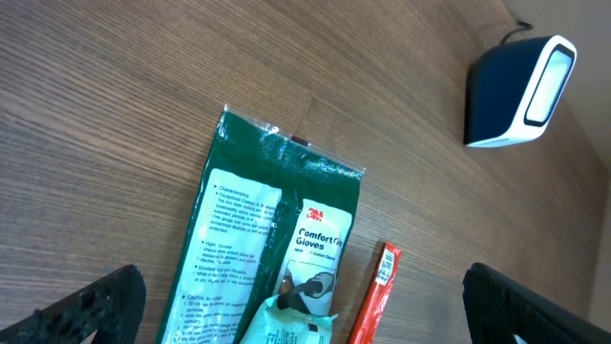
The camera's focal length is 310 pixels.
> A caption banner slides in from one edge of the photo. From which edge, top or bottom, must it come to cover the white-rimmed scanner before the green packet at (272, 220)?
Top.
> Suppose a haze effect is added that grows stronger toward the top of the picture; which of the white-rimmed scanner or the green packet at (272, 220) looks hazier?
The white-rimmed scanner.
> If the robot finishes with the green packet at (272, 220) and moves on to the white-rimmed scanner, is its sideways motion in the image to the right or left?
Right.
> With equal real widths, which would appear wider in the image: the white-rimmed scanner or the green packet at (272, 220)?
The green packet.
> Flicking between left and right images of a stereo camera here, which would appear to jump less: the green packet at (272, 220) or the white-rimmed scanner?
The white-rimmed scanner.
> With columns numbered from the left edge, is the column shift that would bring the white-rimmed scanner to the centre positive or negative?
Negative.
